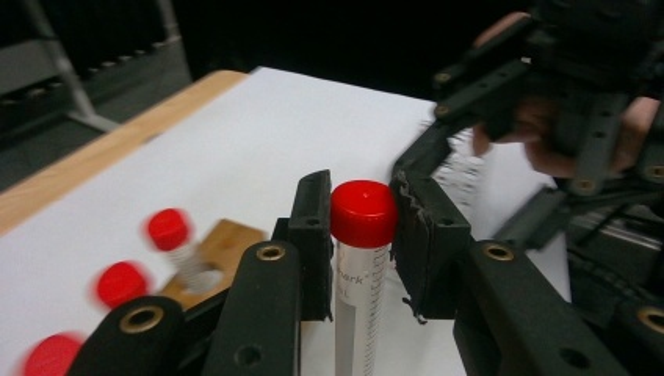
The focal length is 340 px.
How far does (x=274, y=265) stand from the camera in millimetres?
65

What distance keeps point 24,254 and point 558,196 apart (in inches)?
16.38

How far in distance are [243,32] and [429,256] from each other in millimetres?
1465

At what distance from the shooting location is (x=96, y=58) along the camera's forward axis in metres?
1.998

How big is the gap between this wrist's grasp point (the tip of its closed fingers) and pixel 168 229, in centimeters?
10.2

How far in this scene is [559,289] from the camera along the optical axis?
0.292 metres

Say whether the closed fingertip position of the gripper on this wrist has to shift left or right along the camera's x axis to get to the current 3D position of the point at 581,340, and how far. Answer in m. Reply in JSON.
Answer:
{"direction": "right", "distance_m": 0.027}

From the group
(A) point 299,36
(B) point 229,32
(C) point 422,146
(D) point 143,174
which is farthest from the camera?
(B) point 229,32

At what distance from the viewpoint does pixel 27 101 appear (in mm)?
1777

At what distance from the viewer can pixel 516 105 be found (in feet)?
0.625

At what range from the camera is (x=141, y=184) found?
0.386 meters

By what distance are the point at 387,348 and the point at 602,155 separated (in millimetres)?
190

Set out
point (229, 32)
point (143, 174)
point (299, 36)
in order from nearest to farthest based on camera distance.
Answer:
1. point (143, 174)
2. point (299, 36)
3. point (229, 32)

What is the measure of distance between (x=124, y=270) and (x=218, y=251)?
6.9 cm

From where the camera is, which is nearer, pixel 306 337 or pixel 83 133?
pixel 306 337

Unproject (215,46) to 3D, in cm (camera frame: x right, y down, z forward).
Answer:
(-48.7, -59.5, 141.4)

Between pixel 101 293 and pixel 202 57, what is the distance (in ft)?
4.930

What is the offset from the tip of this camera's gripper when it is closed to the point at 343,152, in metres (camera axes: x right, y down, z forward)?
(0.006, -0.054, 0.327)

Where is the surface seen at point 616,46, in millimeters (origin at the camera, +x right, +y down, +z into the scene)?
(125, -63, 148)

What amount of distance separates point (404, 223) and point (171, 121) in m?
0.525

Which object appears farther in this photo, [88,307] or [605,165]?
[88,307]

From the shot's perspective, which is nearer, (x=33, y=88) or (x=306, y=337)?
(x=306, y=337)

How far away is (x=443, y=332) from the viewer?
0.263m

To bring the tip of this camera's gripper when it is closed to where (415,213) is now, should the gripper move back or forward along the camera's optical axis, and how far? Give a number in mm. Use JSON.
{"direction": "back", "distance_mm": 33}

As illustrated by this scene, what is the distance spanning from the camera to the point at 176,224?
165mm

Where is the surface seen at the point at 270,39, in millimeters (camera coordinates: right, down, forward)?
(-231, -556, 1268)

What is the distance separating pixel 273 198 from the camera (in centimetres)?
37.4
